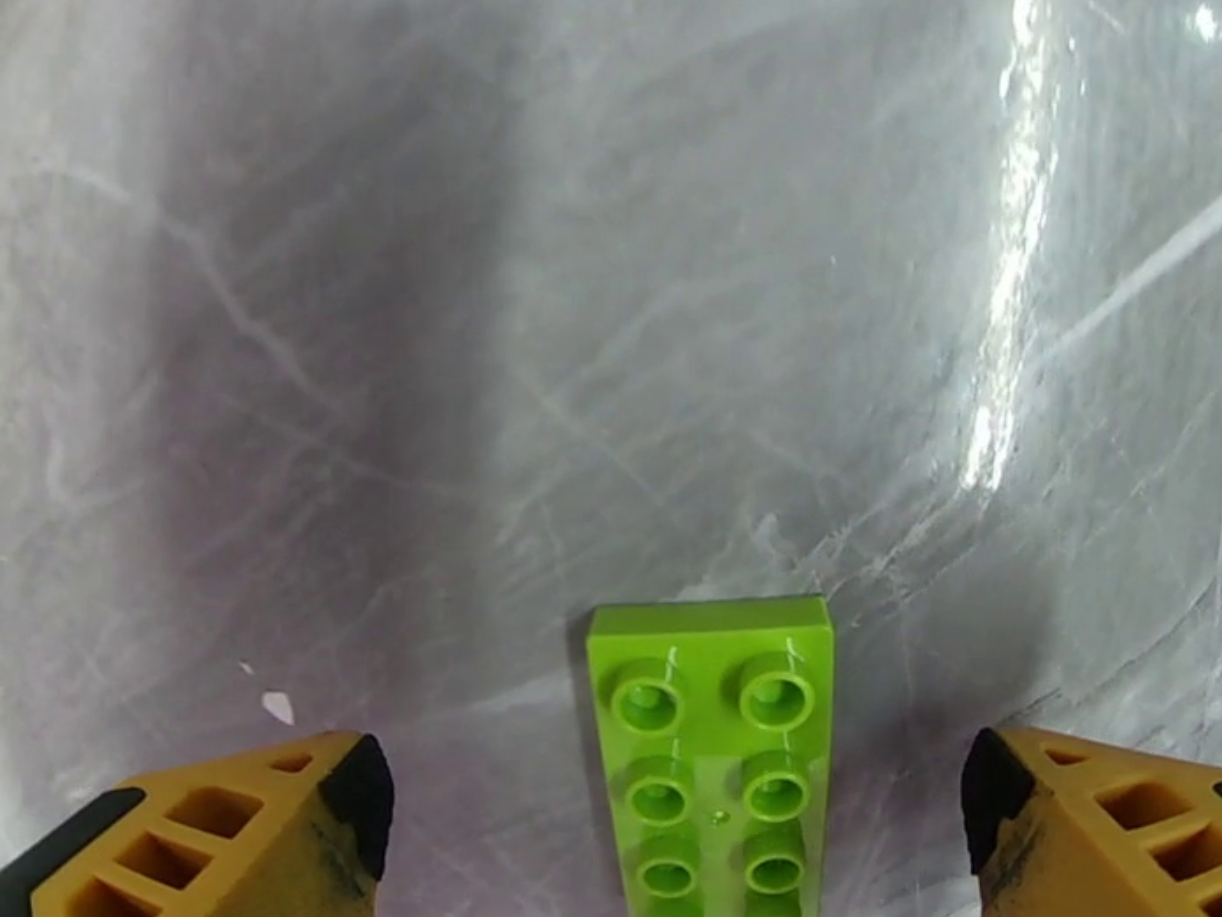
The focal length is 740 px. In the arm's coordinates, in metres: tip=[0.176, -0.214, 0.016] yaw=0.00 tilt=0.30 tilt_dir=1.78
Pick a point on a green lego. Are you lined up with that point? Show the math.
Green lego: pixel (710, 770)
Where the gripper would land: (700, 775)
Offset right in the image ~ 0.001 m
Offset up in the image ~ 0.000 m
Image right, in the arm's axes = (cos(yaw), sin(yaw)) = (cos(0.00), sin(0.00)) = (1.000, 0.000)
Image up, in the arm's axes = (-sin(yaw), cos(yaw)) = (0.000, 1.000)
Move = offset right * image right + offset up * image up = 0.001 * (1.000, 0.000) + 0.000 * (0.000, 1.000) = (0.001, 0.000) m
Target = tip + move = (0.176, -0.214) + (0.001, 0.000) = (0.177, -0.214) m
Length of the move = sqrt(0.001**2 + 0.000**2) = 0.001 m
Lined up (within 0.02 m)? 0.001 < 0.02, so yes
